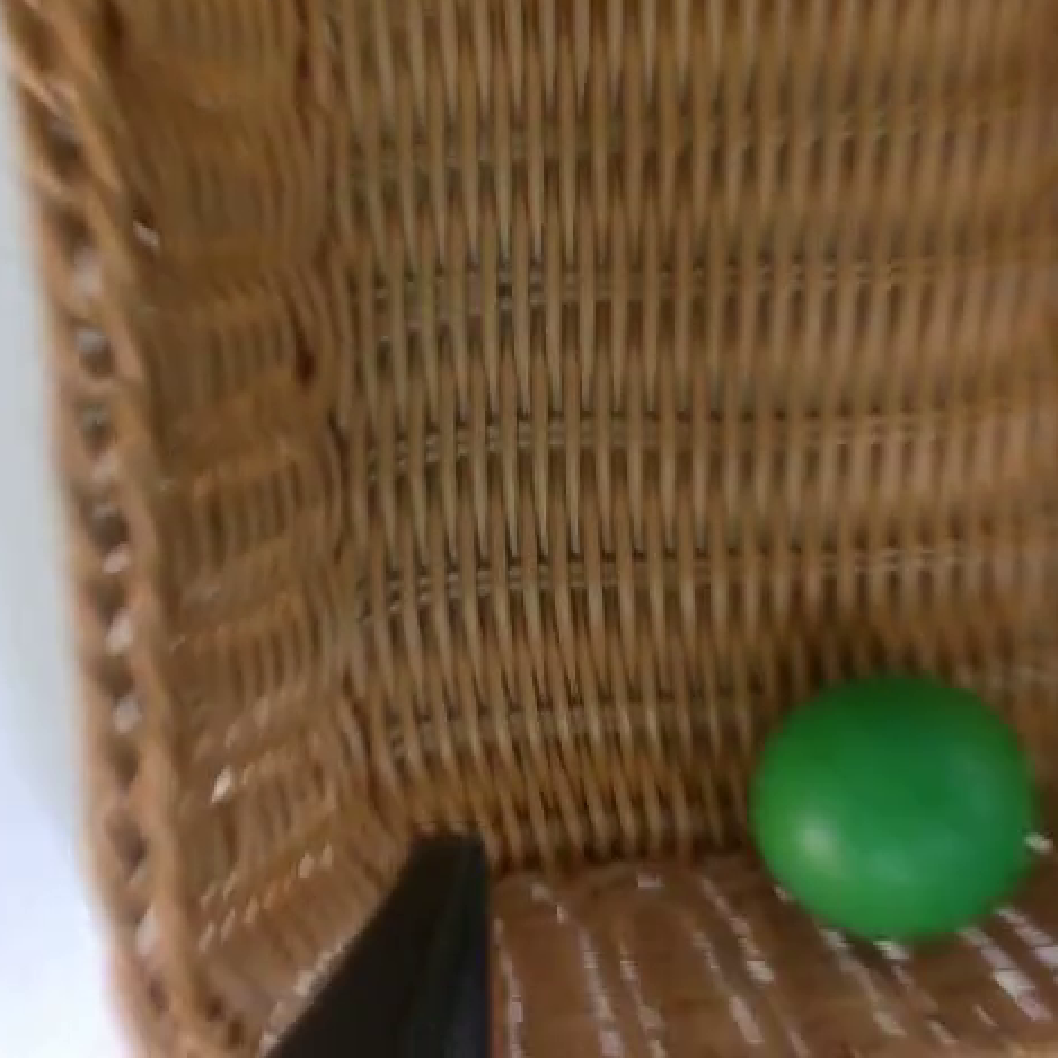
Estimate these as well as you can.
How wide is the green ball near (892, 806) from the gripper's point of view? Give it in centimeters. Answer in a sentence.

From the image, the width of the green ball near (892, 806) is estimated at 4.3 cm.

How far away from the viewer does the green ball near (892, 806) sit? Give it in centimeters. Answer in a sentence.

Seen from the camera, the green ball near (892, 806) lies at a depth of 20.5 cm.

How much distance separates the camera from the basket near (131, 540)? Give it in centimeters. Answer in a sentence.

Seen from the camera, the basket near (131, 540) lies at a depth of 19.7 cm.

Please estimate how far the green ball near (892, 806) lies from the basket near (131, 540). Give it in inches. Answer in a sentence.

The vector from the green ball near (892, 806) to the basket near (131, 540) has a length of 4.6 in.

